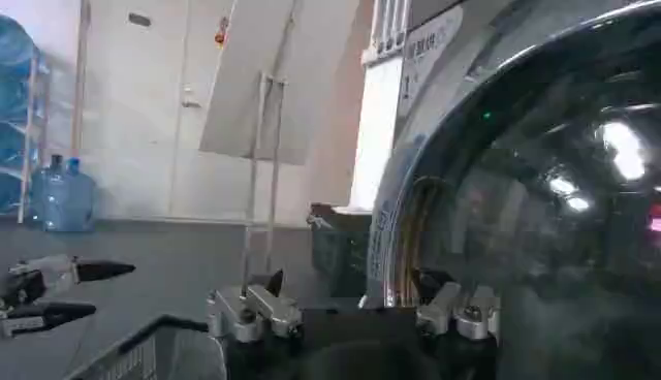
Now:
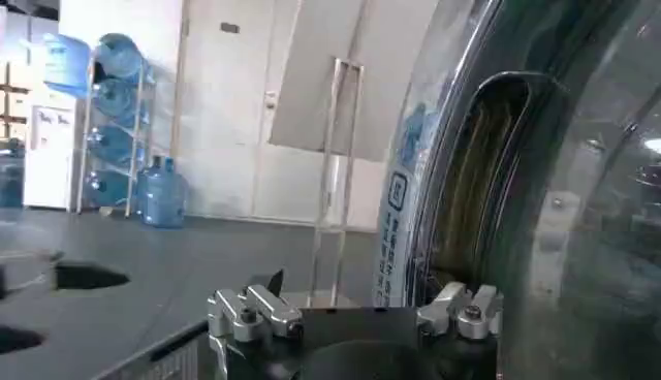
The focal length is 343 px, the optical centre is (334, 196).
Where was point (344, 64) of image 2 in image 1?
[269, 80]
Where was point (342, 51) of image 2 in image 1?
[268, 67]
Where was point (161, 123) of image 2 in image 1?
[59, 118]
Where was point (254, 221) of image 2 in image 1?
[172, 222]
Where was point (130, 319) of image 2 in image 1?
[61, 329]
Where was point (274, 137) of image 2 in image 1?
[204, 147]
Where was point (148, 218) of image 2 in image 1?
[49, 223]
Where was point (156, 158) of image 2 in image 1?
[55, 157]
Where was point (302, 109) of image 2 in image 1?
[230, 120]
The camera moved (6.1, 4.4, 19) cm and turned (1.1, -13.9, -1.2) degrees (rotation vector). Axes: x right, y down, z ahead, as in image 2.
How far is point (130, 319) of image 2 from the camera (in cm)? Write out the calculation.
In image 1: (61, 329)
Lens distortion: small
With the camera's turn undone = (61, 329) rotated by (-1.1, 13.9, 1.2) degrees = (173, 313)
Parallax in x = 173 - 130 = 43 px
Pixels from centre = 173 - 334 = -161 px
Depth = (focal length * move right - pixels from centre * move ahead) / parallax = (343 * 6.1 - (-161) * 19) / 43 = (2092.3 - (-3059)) / 43 = 5151.3 / 43 = 119.8 cm
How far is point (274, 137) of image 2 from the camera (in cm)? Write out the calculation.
In image 1: (204, 147)
Lens distortion: small
With the camera's turn undone = (204, 147) rotated by (-1.1, 13.9, 1.2) degrees = (294, 155)
Parallax in x = 294 - 274 = 20 px
Pixels from centre = 294 - 334 = -40 px
Depth = (focal length * move right - pixels from centre * move ahead) / parallax = (343 * 6.1 - (-40) * 19) / 20 = (2092.3 - (-760)) / 20 = 2852.3 / 20 = 142.6 cm
